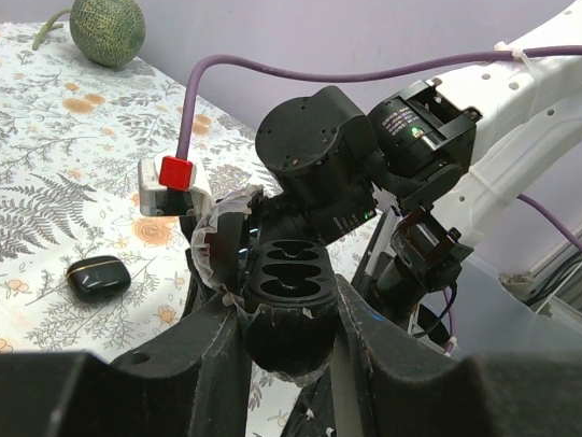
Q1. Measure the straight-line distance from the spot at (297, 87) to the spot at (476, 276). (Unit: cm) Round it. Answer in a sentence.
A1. The spot at (297, 87) and the spot at (476, 276) sit about 47 centimetres from each other.

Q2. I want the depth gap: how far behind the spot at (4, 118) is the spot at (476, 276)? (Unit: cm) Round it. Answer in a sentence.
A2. Seen from the camera, the spot at (476, 276) lies further off than the spot at (4, 118) by about 22 centimetres.

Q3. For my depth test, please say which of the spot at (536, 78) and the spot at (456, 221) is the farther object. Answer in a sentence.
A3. Between the spot at (456, 221) and the spot at (536, 78), the one that lies farther from the camera is the spot at (456, 221).

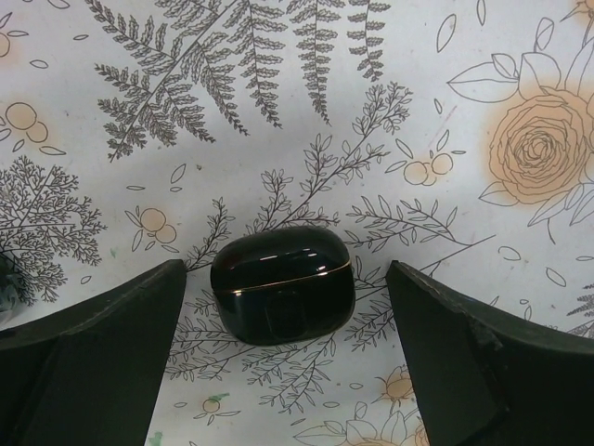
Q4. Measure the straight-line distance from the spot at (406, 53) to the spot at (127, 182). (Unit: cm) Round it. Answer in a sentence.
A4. The spot at (406, 53) and the spot at (127, 182) sit about 11 centimetres from each other.

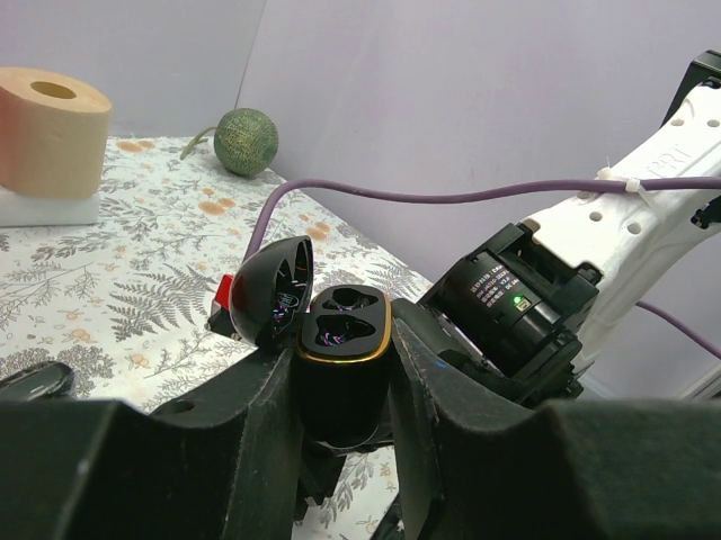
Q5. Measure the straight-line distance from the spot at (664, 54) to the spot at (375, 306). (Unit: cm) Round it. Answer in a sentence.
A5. The spot at (664, 54) and the spot at (375, 306) sit about 70 centimetres from each other.

